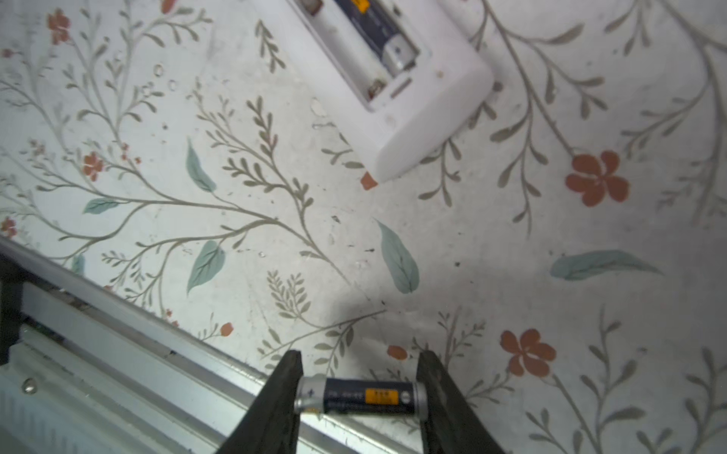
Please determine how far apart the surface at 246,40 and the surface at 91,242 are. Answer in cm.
14.6 cm
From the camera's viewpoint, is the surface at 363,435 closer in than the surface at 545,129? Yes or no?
no
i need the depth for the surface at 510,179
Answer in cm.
9.3 cm
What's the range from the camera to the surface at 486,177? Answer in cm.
9.5 cm
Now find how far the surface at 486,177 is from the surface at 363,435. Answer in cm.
11.8 cm
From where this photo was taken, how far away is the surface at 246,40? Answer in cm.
11.7 cm
